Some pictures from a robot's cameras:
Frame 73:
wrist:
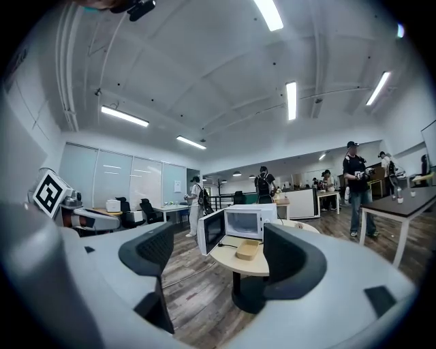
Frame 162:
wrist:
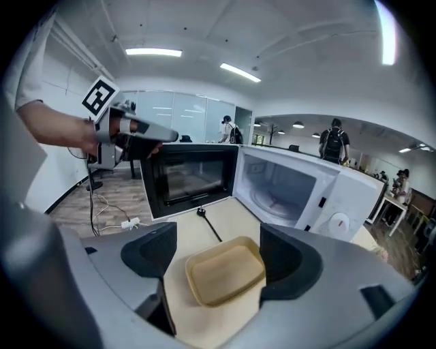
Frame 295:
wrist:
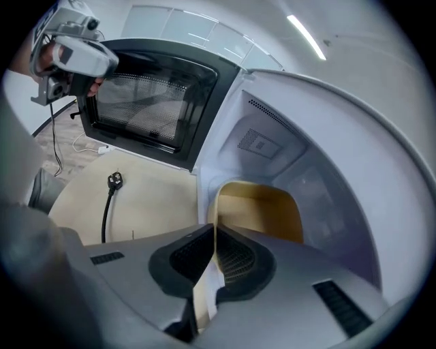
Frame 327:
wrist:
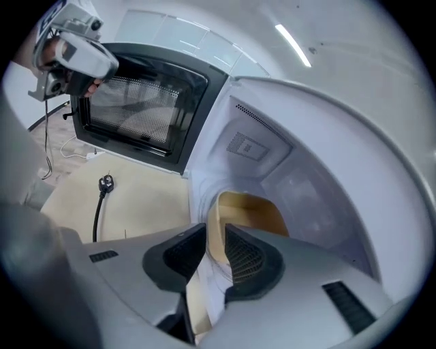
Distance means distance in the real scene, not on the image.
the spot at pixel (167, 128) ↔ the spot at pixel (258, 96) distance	0.17 m
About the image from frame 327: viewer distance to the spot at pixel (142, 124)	0.17 m
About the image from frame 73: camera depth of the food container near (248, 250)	0.57 m
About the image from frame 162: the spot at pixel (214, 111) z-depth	3.30 m
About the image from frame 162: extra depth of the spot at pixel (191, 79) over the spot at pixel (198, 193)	2.28 m
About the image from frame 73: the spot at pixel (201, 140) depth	3.28 m
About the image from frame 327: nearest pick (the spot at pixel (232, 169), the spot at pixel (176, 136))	The spot at pixel (176, 136)
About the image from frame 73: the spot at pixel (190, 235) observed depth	2.56 m
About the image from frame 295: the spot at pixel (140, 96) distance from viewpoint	0.13 m
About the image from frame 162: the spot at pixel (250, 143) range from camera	4.31 m
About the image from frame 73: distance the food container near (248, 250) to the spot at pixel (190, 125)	4.10 m
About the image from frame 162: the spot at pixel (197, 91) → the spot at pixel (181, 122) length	1.19 m
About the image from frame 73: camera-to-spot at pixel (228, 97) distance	2.63 m
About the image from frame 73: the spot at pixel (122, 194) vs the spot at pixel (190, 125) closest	The spot at pixel (122, 194)
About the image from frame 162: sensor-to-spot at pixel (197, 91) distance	2.87 m
